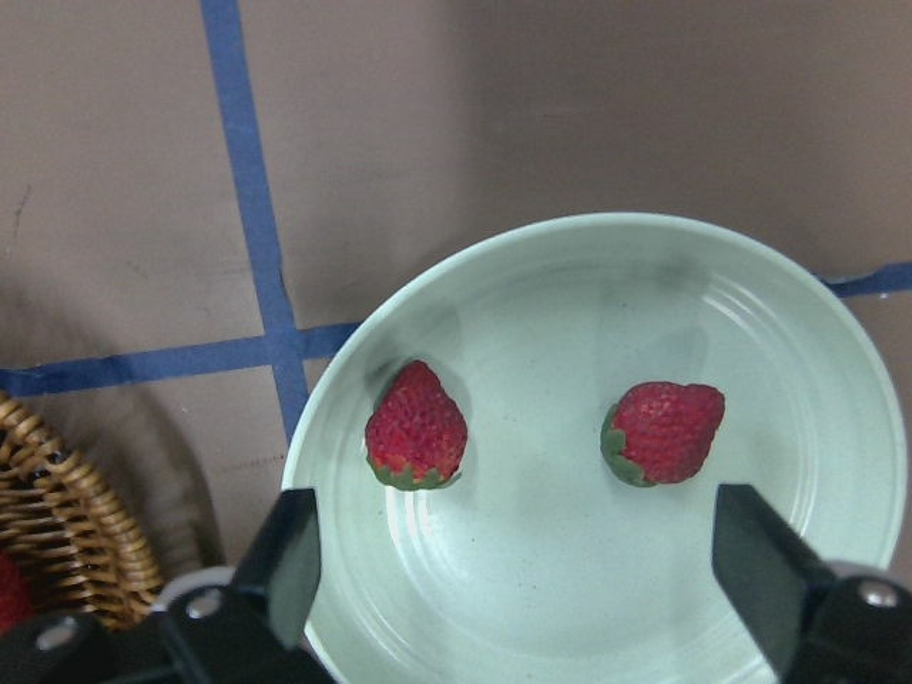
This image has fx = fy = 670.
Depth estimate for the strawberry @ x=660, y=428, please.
approx. 197 mm

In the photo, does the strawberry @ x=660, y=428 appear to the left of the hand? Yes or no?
no

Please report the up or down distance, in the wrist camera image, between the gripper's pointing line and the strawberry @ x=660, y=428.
4 mm up

